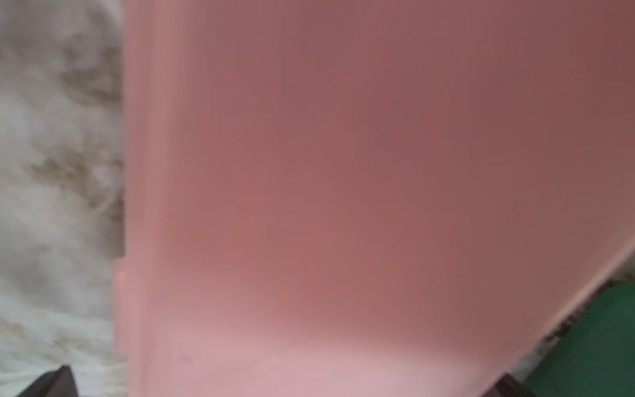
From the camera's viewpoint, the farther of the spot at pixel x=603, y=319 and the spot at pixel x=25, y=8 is the spot at pixel x=603, y=319.
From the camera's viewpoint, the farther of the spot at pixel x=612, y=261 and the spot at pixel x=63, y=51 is the spot at pixel x=612, y=261.
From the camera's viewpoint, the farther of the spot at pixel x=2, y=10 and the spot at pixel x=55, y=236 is the spot at pixel x=55, y=236.
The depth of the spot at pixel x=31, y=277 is 9.1 cm.
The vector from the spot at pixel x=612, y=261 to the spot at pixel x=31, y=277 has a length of 12.5 cm.
